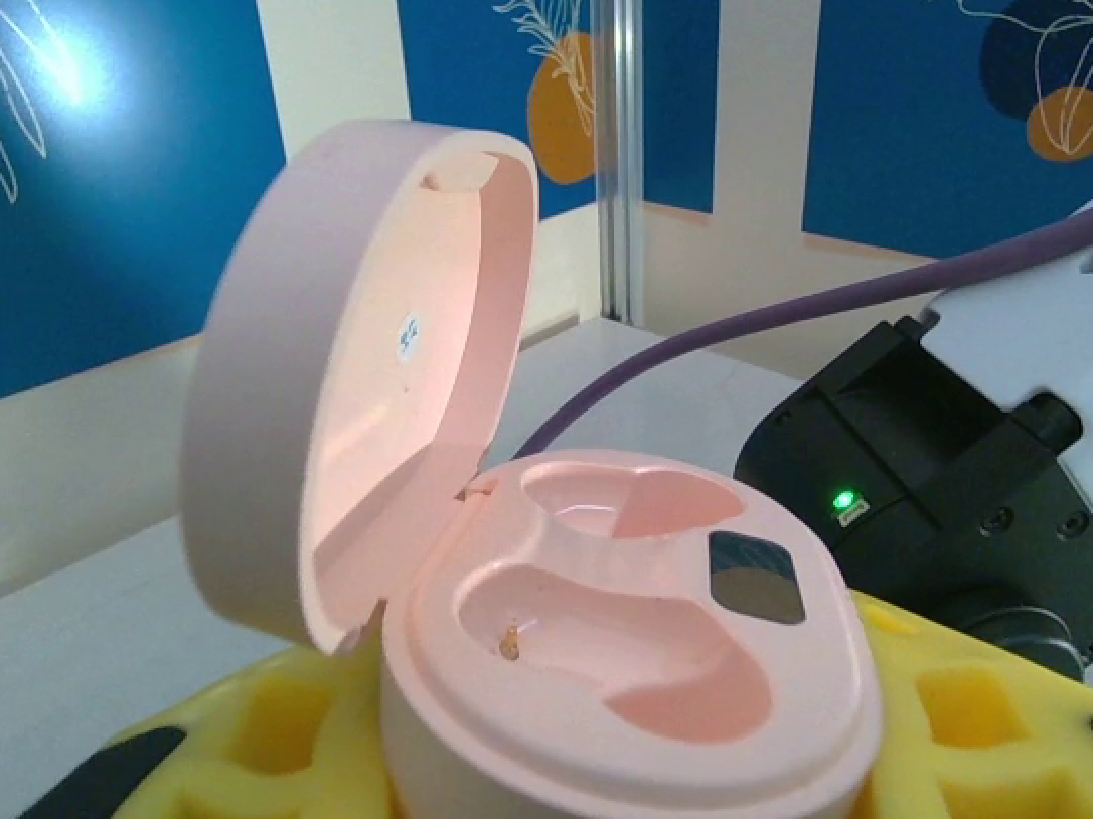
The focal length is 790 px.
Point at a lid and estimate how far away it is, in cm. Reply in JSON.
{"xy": [369, 453], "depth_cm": 8.2}
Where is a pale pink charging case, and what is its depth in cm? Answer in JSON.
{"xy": [625, 640], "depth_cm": 6.5}
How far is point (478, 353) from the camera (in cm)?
9.8
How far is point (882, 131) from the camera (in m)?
0.742
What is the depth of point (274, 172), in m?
0.630
